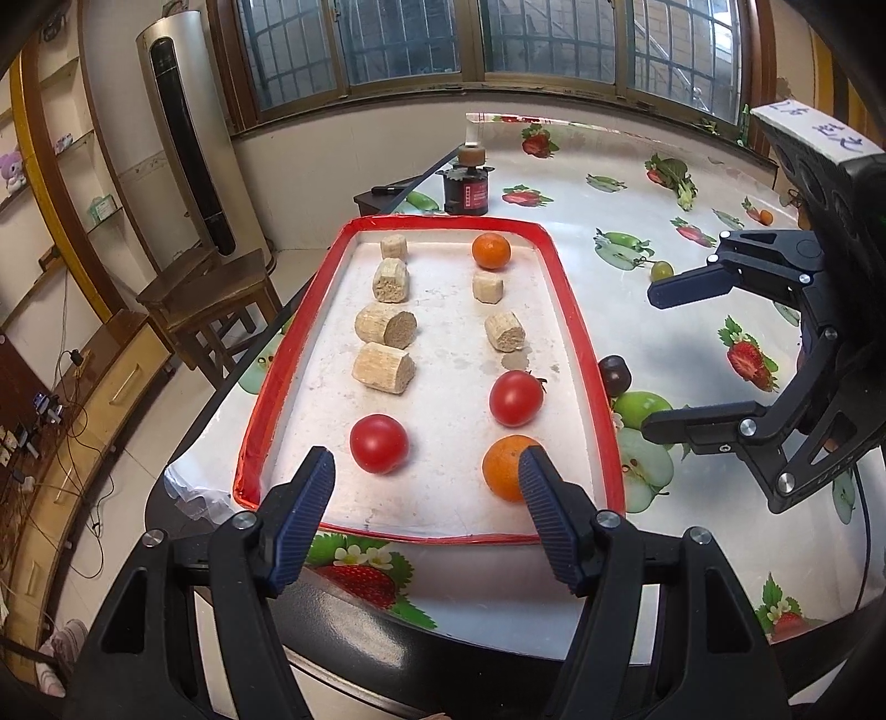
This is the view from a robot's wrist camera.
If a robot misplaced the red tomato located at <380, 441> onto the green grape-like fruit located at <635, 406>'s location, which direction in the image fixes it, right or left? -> left
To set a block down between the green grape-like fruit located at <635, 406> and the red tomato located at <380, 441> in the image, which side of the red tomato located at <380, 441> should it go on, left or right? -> right
